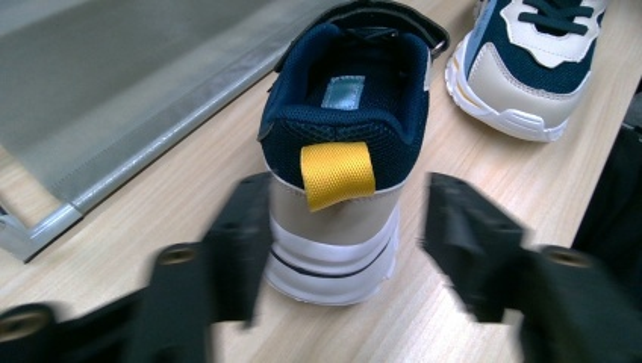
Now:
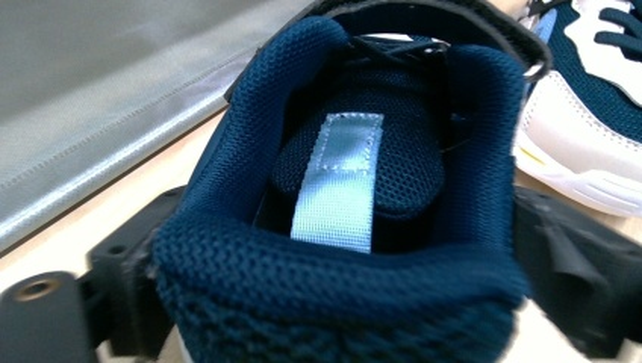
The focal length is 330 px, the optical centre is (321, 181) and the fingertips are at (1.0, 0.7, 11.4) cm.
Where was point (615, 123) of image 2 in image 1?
[522, 76]
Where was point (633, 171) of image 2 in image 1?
[531, 108]
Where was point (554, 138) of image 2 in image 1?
[487, 89]
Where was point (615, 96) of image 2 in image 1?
[526, 58]
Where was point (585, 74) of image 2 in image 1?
[509, 44]
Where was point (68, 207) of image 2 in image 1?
[168, 148]
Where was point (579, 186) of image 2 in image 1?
[501, 121]
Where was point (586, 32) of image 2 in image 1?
[513, 13]
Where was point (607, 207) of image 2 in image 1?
[520, 134]
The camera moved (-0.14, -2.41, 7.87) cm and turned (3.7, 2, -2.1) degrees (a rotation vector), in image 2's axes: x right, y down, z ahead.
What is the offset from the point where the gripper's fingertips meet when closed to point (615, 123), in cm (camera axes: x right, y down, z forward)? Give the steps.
Same point in image 1: (522, 76)
Lens distortion: small
With the camera's turn undone = (522, 76) rotated by (-3.7, -2, 2.1) degrees = (506, 108)
Parallax in x = 506 - 615 = -109 px
Pixels from centre = 506 - 321 = 185 px
Depth = (focal length * move right - pixels from centre * move ahead) / parallax = (330 * (-0.14) - 185 * 7.87) / (-109) = (-46.2 - 1455.95) / (-109) = -1502.15 / (-109) = 13.8 cm
Right of the camera = (x - centre x) * depth / focal length = (615 - 321) * 13.8 / 330 = 12.3 cm
Down from the camera = (y - centre y) * depth / focal length = (123 - 181) * 13.8 / 330 = -2.4 cm
From the fingertips = (right, down, depth) - fingertips = (12.3, -2.4, 13.8) - (1.0, 0.7, 11.4) = (11.3, -3.1, 2.4) cm
Between the fingers? no
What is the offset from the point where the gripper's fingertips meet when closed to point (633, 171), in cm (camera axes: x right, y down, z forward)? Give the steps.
Same point in image 1: (531, 108)
Lens distortion: small
With the camera's turn undone = (531, 108) rotated by (-3.7, -2, 2.1) degrees = (515, 139)
Parallax in x = 515 - 633 = -118 px
Pixels from centre = 515 - 321 = 194 px
Depth = (focal length * move right - pixels from centre * move ahead) / parallax = (330 * (-0.14) - 194 * 7.87) / (-118) = (-46.2 - 1526.78) / (-118) = -1572.98 / (-118) = 13.3 cm
Right of the camera = (x - centre x) * depth / focal length = (633 - 321) * 13.3 / 330 = 12.6 cm
Down from the camera = (y - centre y) * depth / focal length = (171 - 181) * 13.3 / 330 = -0.4 cm
From the fingertips = (right, down, depth) - fingertips = (12.6, -0.4, 13.3) - (1.0, 0.7, 11.4) = (11.6, -1.1, 1.9) cm
Between the fingers? no
